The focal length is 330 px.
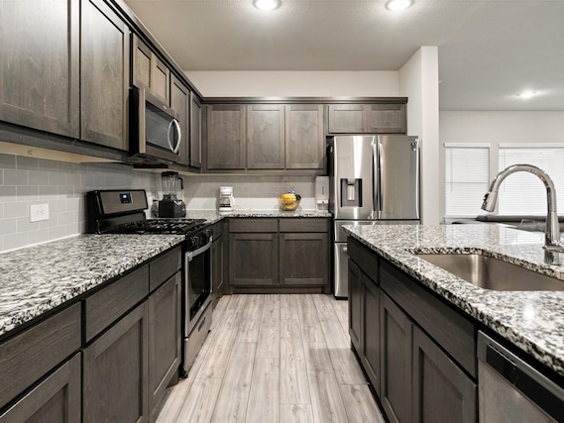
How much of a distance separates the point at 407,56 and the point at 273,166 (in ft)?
6.37

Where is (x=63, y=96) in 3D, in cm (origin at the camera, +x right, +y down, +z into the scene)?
(-89, -47, 133)

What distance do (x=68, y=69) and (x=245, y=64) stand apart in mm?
2867

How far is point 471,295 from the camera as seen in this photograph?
2.68 ft

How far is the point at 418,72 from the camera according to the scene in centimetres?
356

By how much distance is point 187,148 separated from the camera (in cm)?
326

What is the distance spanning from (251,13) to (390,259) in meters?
2.47

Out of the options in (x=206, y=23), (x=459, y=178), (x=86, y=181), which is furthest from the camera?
(x=459, y=178)

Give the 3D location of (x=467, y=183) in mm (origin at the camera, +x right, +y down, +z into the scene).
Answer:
(3494, -525, 6344)

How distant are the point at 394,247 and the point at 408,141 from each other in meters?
2.28

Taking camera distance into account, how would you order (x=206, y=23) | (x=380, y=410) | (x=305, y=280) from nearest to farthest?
(x=380, y=410) < (x=206, y=23) < (x=305, y=280)

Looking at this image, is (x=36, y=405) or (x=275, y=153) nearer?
(x=36, y=405)

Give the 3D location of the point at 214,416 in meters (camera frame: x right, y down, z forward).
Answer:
(-0.34, 1.04, 1.67)

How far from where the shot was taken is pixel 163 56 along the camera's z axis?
7.99 ft

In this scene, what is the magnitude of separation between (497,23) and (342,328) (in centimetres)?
308

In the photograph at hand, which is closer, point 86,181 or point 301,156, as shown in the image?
point 86,181

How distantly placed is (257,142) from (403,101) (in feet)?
5.85

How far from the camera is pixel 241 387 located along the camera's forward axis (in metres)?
1.91

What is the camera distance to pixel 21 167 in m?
1.53

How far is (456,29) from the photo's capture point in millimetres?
3136

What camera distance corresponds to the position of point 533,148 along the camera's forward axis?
21.1 feet

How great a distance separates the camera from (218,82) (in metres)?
4.14

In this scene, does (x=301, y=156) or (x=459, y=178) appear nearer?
(x=301, y=156)
